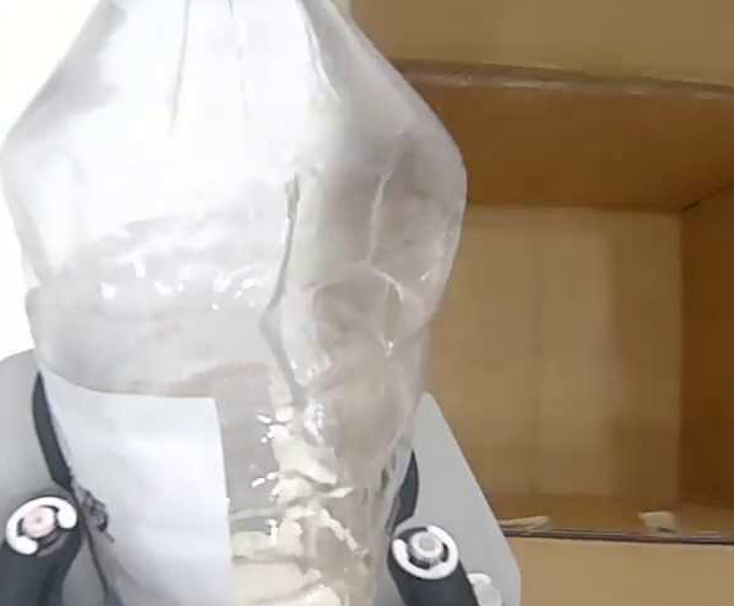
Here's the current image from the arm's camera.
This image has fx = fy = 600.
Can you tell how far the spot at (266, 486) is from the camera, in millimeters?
78
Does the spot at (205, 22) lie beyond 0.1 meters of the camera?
no
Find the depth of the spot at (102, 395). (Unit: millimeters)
71
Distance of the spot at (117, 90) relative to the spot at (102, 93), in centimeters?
0.2
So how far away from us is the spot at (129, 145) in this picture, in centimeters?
6.8
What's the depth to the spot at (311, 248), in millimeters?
75
